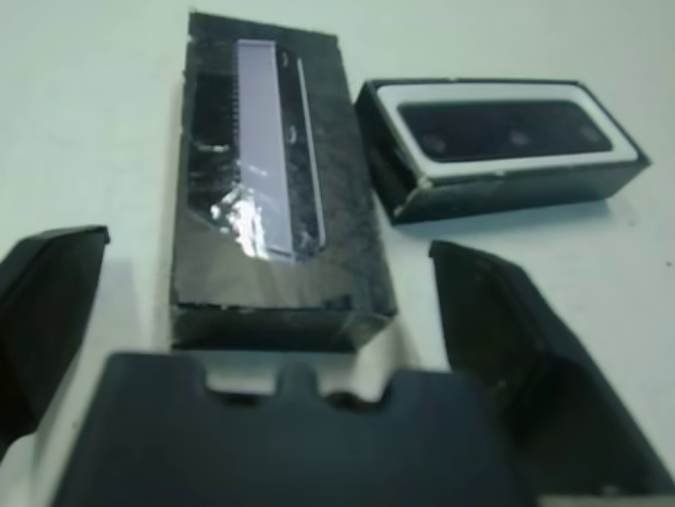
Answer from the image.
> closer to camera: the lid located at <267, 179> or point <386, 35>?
The lid located at <267, 179>
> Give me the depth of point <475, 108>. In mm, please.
Around 173 mm
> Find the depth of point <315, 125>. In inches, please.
Around 5.2 in
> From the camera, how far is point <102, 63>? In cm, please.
Around 15.4 cm
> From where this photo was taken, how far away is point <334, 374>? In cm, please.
Around 12.0 cm
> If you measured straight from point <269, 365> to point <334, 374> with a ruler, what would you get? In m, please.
Around 0.019 m
